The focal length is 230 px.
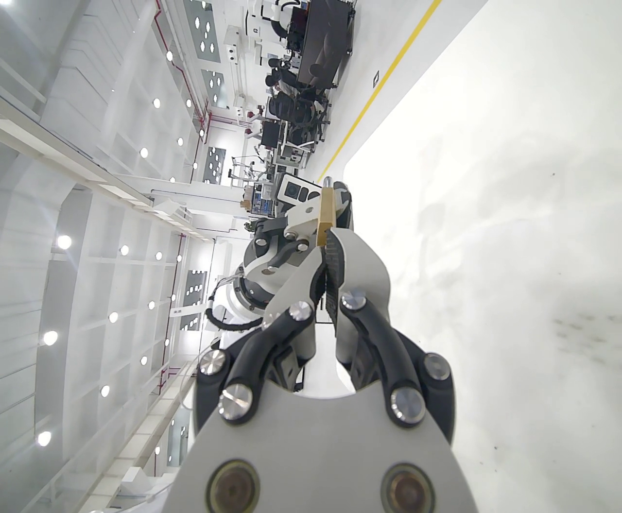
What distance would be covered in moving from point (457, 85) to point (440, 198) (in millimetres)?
143

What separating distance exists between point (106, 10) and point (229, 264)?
16.550ft

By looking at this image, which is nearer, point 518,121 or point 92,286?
point 518,121

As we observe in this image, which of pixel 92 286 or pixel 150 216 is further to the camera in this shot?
pixel 150 216

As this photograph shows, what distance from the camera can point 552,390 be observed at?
0.520 ft

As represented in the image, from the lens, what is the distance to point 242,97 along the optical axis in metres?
5.556

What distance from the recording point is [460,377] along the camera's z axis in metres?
0.247

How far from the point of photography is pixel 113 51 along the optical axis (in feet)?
9.639

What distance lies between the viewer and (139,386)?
4.524m

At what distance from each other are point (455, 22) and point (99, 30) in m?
4.161

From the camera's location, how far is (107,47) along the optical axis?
9.264 ft

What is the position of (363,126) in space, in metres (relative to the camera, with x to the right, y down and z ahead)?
(0.515, -1.195, 2.330)

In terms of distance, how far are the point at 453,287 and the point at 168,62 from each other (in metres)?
6.213

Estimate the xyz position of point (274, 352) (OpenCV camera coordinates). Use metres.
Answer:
(-0.012, 0.035, 0.075)

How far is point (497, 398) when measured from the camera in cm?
20.3

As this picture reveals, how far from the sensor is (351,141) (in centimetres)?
261.1

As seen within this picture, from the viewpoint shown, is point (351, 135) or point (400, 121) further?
point (351, 135)

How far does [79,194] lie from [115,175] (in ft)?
1.894

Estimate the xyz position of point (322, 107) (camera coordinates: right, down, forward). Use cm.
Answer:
(17.4, -232.9, 390.2)

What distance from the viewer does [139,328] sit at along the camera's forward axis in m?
4.515

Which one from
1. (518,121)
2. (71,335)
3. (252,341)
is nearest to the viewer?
(252,341)

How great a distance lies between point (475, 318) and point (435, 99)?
0.982ft

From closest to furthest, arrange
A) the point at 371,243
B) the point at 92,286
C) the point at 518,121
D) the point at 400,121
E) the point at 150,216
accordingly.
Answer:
the point at 518,121 < the point at 400,121 < the point at 371,243 < the point at 92,286 < the point at 150,216
